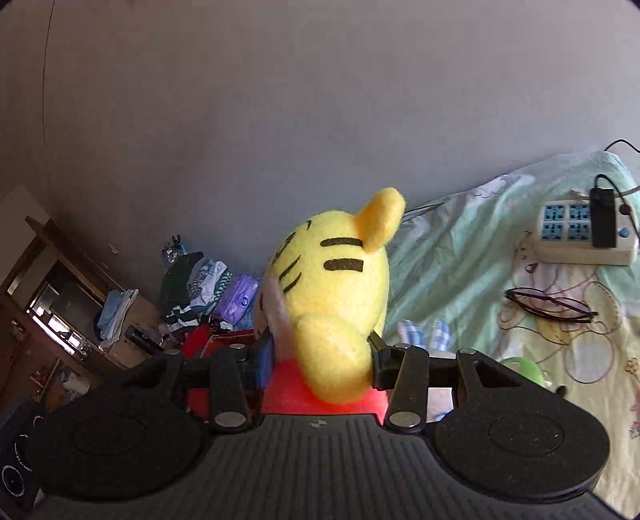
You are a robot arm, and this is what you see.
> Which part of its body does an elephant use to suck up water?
Its trunk
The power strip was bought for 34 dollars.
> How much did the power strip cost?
The power strip cost 34 dollars.
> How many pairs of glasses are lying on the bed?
There is one pair of glasses on the bed.
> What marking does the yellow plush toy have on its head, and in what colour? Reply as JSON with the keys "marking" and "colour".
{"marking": "stripes", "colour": "black"}
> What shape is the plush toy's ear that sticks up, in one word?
Rounded
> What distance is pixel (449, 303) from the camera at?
about 41.1 centimeters
